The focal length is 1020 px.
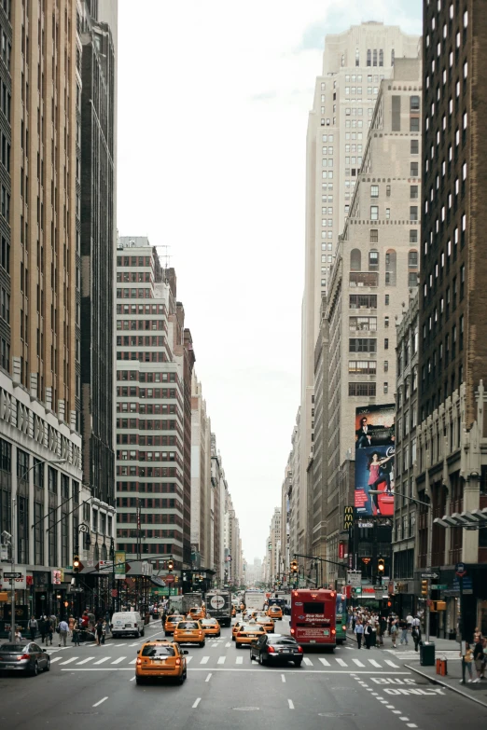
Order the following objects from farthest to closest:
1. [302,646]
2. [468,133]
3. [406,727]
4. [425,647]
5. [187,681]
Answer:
[468,133] > [302,646] > [425,647] > [187,681] > [406,727]

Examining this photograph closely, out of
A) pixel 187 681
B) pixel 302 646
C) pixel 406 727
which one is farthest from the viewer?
pixel 302 646

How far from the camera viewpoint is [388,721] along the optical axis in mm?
27703

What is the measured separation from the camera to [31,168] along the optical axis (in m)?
79.6

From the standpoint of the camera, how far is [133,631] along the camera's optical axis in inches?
2793

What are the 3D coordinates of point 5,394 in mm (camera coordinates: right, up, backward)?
(-16064, -2012, -68812)

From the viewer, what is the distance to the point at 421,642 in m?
49.1

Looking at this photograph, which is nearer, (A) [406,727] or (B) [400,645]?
(A) [406,727]

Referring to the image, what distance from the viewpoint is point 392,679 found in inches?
1635

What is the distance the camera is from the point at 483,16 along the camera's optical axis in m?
69.4

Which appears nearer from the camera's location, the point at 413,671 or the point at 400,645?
the point at 413,671

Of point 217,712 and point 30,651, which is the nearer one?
point 217,712

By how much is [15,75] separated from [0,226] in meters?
13.1

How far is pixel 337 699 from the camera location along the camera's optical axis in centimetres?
3294

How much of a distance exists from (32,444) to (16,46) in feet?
97.6

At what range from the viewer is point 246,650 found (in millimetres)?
59938

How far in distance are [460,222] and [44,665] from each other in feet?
142

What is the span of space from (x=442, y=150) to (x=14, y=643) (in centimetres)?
5354

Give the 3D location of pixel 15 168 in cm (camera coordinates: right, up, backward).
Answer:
(-1666, 1437, -7456)

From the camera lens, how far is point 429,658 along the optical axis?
47.2 meters

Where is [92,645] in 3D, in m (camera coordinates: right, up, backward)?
(-9.47, -17.65, -64.19)

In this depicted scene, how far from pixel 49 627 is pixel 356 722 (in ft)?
143

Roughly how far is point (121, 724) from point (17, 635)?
119 ft
